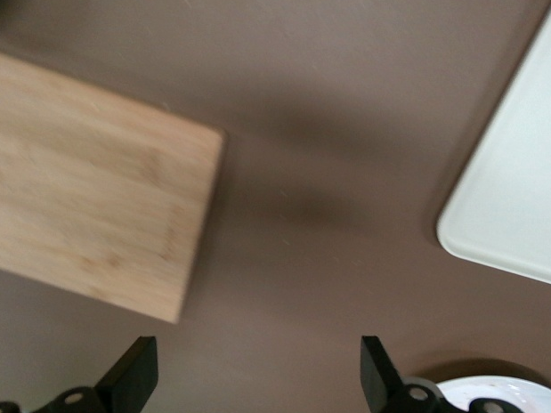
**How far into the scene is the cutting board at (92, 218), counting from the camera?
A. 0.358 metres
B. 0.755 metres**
A

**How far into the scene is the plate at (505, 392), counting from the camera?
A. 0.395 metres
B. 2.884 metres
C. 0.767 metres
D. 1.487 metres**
A

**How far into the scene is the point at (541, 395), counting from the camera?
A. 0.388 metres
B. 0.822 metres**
A

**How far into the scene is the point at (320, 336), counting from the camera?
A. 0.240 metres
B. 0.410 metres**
B

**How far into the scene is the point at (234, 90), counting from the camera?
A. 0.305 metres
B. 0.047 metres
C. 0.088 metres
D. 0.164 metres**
A

